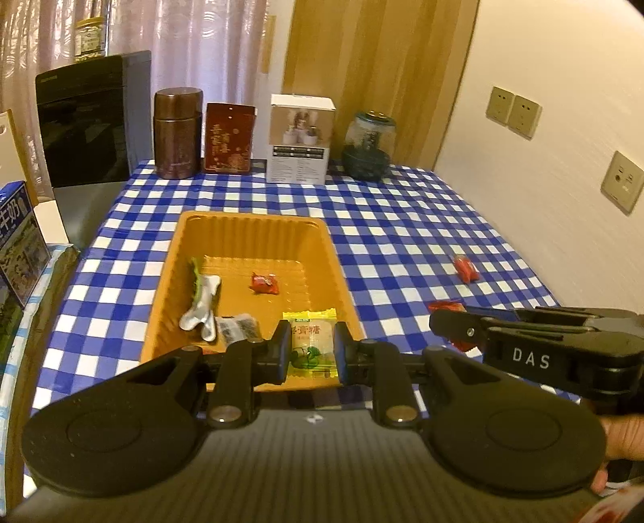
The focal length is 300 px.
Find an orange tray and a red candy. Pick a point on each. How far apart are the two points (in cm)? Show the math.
Orange tray: at (289, 248), depth ~ 46.4 cm
Red candy: at (260, 284), depth ~ 39.9 cm
Offset in the image plane ~ 6.1 cm
Depth offset = 46.4 - 39.9 = 6.5 cm
Straight-line distance = sqrt(offset in the image plane**2 + depth offset**2) = sqrt(6.1**2 + 6.5**2) = 8.9 cm
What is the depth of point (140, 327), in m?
0.32
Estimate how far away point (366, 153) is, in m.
0.69
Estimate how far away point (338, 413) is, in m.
0.06
